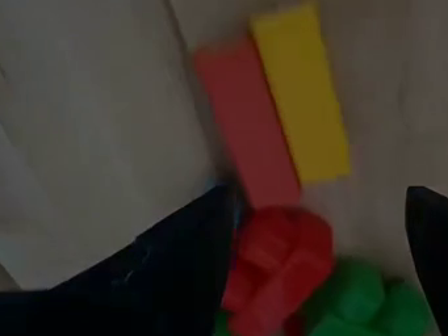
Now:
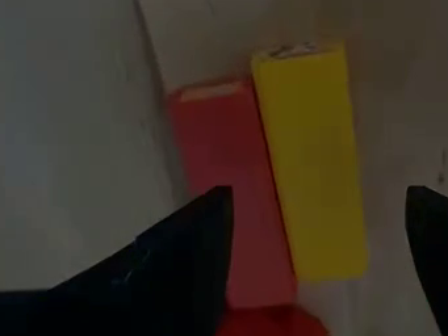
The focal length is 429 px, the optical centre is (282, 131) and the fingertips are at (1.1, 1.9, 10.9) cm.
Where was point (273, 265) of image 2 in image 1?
[281, 172]
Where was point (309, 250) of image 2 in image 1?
[307, 157]
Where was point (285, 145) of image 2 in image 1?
[281, 83]
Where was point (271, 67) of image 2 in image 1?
[265, 29]
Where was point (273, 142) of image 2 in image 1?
[272, 82]
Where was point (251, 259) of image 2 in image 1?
[264, 169]
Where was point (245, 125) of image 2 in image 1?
[250, 70]
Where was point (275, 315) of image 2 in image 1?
[287, 214]
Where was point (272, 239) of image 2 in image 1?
[279, 153]
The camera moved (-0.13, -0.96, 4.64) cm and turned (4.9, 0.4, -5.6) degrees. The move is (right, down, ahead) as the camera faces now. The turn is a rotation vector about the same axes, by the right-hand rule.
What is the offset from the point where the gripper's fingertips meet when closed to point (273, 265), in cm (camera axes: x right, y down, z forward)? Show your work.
In image 1: (281, 172)
Lens distortion: small
Without the rotation = (281, 172) rotated by (-4.9, -0.4, 5.6) degrees = (272, 209)
Shift in y = 209 - 265 = -56 px
Pixels from centre = 209 - 131 = 78 px
Depth = (focal length * move down - pixels from centre * move ahead) / shift = (429 * (-0.96) - 78 * 4.64) / (-56) = (-411.84 - 361.92) / (-56) = -773.76 / (-56) = 13.8 cm
Right of the camera = (x - centre x) * depth / focal length = (273 - 282) * 13.8 / 429 = -0.3 cm
Down from the camera = (y - centre y) * depth / focal length = (265 - 131) * 13.8 / 429 = 4.3 cm
From the fingertips = (right, down, depth) - fingertips = (-0.3, 4.3, 13.8) - (1.1, 1.9, 10.9) = (-1.4, 2.4, 2.9) cm
Would the fingertips close on that exact spot? no
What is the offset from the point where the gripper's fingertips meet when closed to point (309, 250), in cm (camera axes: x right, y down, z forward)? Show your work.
In image 1: (307, 157)
Lens distortion: small
Without the rotation = (307, 157) rotated by (-4.9, -0.4, 5.6) degrees = (300, 196)
Shift in y = 196 - 250 = -54 px
Pixels from centre = 196 - 131 = 65 px
Depth = (focal length * move down - pixels from centre * move ahead) / shift = (429 * (-0.96) - 65 * 4.64) / (-54) = (-411.84 - 301.6) / (-54) = -713.44 / (-54) = 13.2 cm
Right of the camera = (x - centre x) * depth / focal length = (309 - 282) * 13.2 / 429 = 0.8 cm
Down from the camera = (y - centre y) * depth / focal length = (250 - 131) * 13.2 / 429 = 3.7 cm
From the fingertips = (right, down, depth) - fingertips = (0.8, 3.7, 13.2) - (1.1, 1.9, 10.9) = (-0.3, 1.8, 2.3) cm
Would the fingertips close on that exact spot? no
